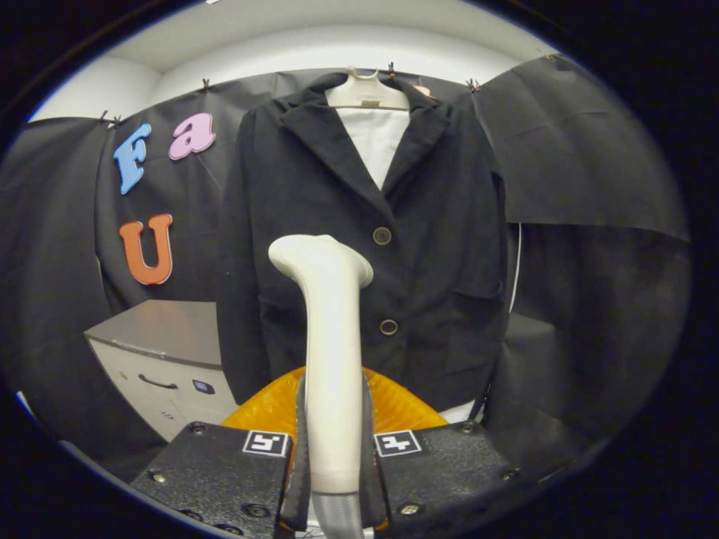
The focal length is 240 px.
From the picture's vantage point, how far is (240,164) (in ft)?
0.94

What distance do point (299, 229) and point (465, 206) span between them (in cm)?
22.9

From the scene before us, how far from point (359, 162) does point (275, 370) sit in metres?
0.34

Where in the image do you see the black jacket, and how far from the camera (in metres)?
(443,248), 0.309 metres

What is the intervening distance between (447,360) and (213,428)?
0.33 metres

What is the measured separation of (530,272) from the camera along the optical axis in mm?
755

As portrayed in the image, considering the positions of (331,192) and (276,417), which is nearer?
(276,417)

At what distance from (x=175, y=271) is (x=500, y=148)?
4.400 feet

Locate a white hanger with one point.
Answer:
(367,92)

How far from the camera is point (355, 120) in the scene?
292mm

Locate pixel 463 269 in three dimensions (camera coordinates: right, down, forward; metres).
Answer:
(0.146, 0.000, 0.314)

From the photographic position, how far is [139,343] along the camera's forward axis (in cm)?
29.2

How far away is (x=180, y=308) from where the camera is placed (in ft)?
1.66

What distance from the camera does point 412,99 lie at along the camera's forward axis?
0.949 feet

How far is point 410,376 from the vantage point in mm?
313

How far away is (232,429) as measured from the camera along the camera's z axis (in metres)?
0.06

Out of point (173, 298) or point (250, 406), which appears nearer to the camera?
point (250, 406)

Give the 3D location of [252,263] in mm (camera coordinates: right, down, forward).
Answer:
(-133, -8, 282)

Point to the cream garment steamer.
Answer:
(328, 343)

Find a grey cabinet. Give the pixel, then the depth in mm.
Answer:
(167, 352), 294 mm

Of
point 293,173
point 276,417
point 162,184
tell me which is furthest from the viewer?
point 162,184
